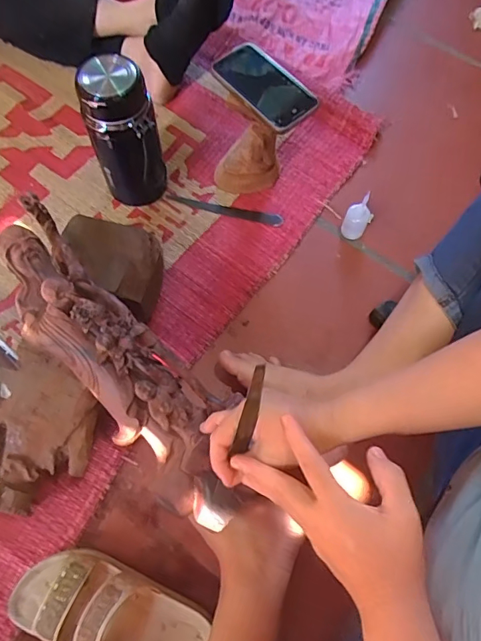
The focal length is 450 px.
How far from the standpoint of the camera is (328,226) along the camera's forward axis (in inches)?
29.06

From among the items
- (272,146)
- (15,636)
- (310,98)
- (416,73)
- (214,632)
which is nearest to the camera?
(214,632)

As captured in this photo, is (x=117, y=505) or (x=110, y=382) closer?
(x=110, y=382)

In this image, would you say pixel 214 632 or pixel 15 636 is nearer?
pixel 214 632

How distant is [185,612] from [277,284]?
1.446 feet

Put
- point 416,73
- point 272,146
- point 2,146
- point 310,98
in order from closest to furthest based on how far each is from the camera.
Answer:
point 310,98
point 272,146
point 2,146
point 416,73

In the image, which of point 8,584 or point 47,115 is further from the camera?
point 47,115

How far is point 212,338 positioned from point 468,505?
393 millimetres

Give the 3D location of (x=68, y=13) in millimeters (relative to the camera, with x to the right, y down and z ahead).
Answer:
(-278, -498, 729)

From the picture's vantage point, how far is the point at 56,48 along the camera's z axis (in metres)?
0.772

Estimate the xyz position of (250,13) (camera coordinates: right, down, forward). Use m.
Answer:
(0.019, -0.603, 0.883)

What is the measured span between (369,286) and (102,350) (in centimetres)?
42.6

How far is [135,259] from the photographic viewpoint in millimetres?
593

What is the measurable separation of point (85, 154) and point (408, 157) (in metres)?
0.564

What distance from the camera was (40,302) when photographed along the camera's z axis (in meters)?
0.483

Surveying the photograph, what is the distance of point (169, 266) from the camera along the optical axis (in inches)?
27.16

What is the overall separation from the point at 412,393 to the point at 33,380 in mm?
421

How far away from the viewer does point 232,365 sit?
58.8 cm

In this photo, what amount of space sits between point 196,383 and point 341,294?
31.0 centimetres

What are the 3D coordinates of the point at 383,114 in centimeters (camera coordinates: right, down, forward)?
(26.2, -37.7, 82.2)

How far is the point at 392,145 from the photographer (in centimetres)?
80.6

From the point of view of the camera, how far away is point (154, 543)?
54.9cm

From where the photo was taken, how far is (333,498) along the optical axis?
1.112 ft
